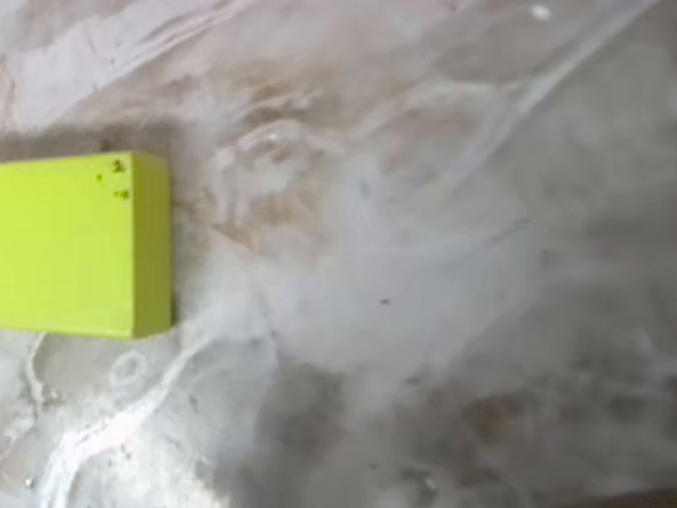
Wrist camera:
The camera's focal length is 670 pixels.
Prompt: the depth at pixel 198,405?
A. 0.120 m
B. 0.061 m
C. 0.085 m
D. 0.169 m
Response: A. 0.120 m

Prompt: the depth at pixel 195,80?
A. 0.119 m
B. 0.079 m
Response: A. 0.119 m

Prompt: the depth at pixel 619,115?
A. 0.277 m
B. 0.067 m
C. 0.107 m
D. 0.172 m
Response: C. 0.107 m

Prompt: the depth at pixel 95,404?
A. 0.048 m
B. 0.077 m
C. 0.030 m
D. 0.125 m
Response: D. 0.125 m

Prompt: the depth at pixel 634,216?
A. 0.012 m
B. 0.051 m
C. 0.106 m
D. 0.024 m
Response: C. 0.106 m

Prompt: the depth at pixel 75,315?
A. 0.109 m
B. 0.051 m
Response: A. 0.109 m

